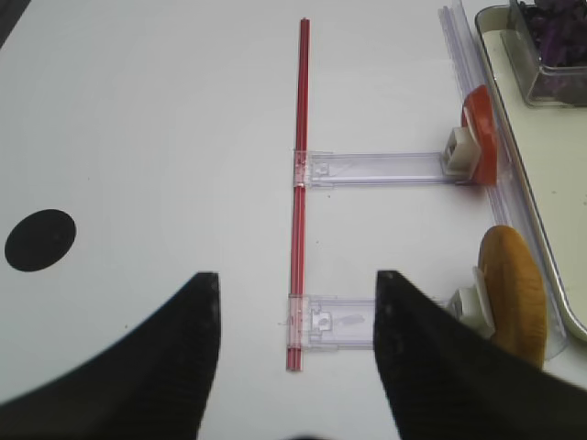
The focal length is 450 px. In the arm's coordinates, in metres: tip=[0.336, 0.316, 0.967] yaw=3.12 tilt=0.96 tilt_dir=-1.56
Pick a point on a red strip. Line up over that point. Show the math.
Red strip: at (298, 233)
Going straight down, the gripper lands at: (309, 419)
Gap right in the image ≈ -0.005 m
Gap up in the image ≈ 0.140 m
Image right, in the arm's axes = (cos(yaw), sin(yaw)) = (cos(3.12), sin(3.12)) = (-1.000, 0.022)
Image up, in the arm's axes = (-sin(yaw), cos(yaw)) = (-0.022, -1.000)
Move = gap right × image right + gap up × image up = -0.005 × (-1.000, 0.022) + 0.140 × (-0.022, -1.000) = (0.002, -0.140) m
Goal = tip + move = (0.336, 0.316) + (0.002, -0.140) = (0.338, 0.176) m
Distance to move = √(0.002² + (-0.140)²) = 0.140 m
Lined up already (within 0.02 m)? 0.140 ≥ 0.02, so no
